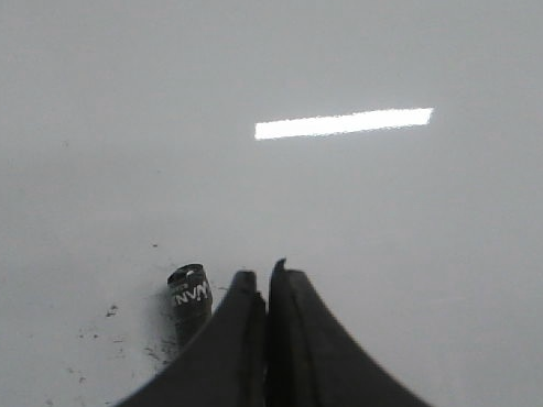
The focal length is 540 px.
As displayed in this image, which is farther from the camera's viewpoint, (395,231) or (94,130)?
(395,231)

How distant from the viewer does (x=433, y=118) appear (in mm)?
300

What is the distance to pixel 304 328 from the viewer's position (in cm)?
8.9

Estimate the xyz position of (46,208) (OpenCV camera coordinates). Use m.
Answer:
(-0.118, 0.002, 0.285)

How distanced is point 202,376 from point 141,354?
240mm

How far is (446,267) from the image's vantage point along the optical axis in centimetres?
30.9

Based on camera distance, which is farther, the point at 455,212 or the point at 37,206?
the point at 455,212

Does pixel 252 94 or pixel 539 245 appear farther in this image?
pixel 539 245

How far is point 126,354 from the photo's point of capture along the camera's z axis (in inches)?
11.68

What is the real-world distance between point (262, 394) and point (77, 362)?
0.799 ft

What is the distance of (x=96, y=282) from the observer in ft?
0.955

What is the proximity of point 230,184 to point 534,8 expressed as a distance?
195mm

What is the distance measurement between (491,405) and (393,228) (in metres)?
0.120

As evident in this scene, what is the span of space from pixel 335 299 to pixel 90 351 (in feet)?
0.445

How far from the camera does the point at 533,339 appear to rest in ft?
1.040

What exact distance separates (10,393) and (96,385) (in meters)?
0.044

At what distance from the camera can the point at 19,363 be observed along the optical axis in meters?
0.291

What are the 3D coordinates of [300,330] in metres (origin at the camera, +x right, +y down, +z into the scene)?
(0.005, 0.021, 0.089)

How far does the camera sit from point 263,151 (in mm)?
293

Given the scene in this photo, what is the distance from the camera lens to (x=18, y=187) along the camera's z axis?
0.282 metres

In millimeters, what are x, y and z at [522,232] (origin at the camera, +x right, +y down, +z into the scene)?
(143, 17, 310)
